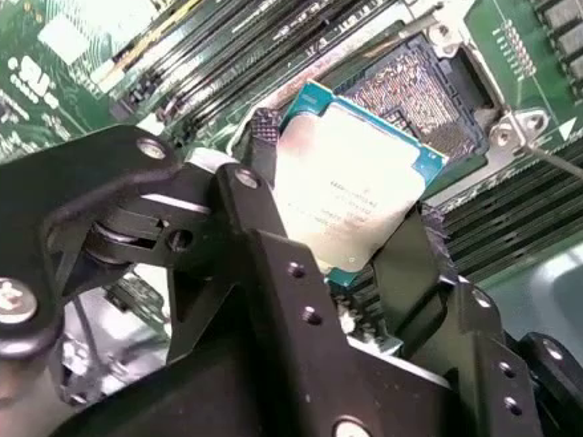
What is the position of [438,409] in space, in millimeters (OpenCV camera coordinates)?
(24, 31, 84)

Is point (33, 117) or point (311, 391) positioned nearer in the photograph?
point (311, 391)

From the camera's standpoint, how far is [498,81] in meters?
0.18

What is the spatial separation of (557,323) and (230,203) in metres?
0.16

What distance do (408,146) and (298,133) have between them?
3.0cm

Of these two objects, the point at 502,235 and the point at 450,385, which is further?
the point at 502,235

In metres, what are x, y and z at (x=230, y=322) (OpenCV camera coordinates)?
(-0.011, 0.018, 0.092)

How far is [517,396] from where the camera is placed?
8.6 cm

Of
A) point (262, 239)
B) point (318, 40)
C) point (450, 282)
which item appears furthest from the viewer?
point (318, 40)

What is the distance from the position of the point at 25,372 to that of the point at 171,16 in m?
0.14

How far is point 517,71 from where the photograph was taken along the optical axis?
0.18m

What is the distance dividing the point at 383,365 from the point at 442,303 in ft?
0.13

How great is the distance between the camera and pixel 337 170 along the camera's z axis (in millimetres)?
142

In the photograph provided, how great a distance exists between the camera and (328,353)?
2.85 inches

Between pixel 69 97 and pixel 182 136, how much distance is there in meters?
0.04

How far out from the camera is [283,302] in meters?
0.08

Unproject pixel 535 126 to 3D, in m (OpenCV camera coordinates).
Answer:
(0.090, -0.034, 0.192)

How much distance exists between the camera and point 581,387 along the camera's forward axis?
0.335 ft

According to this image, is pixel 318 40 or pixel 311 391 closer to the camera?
pixel 311 391

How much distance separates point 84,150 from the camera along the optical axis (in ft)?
0.31

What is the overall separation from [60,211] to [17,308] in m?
0.02

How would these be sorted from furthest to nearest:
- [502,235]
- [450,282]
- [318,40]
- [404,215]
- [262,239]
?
[502,235], [318,40], [404,215], [450,282], [262,239]

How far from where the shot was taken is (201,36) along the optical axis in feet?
0.57
